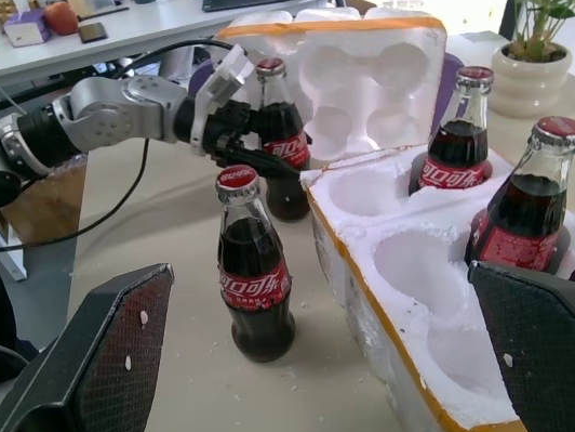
<question>Which way could the potted plant slide in the image and risk hitting the cola bottle at pixel [255, 278], right or left? Return JSON.</question>
<answer>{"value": "left"}</answer>
<question>Want the potted plant closer to the image centre? Push it from which side, left or right? Return JSON.</question>
<answer>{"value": "right"}</answer>
<question>If you index the photo as a matrix with rows counted from the top, does the cola bottle at pixel [255, 278] sit in a later row than the potted plant? Return JSON.</question>
<answer>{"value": "yes"}</answer>
<question>In top-left-origin pixel coordinates, is the y of the cola bottle at pixel [255, 278] minus the y of the potted plant positive or negative? Return JSON.</question>
<answer>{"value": "positive"}</answer>
